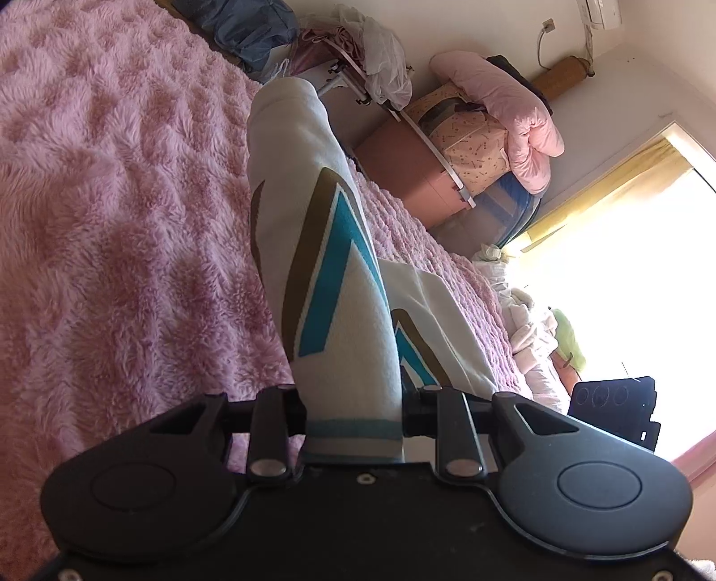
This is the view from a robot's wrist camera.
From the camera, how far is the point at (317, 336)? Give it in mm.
Roughly 94mm
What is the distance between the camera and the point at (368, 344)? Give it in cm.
Roughly 9.3cm
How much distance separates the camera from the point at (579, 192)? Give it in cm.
Roughly 152.8cm
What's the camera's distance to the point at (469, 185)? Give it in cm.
Roughly 151.8cm
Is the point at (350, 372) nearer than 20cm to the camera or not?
Yes
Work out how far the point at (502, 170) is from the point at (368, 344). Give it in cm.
Roughly 167.8cm
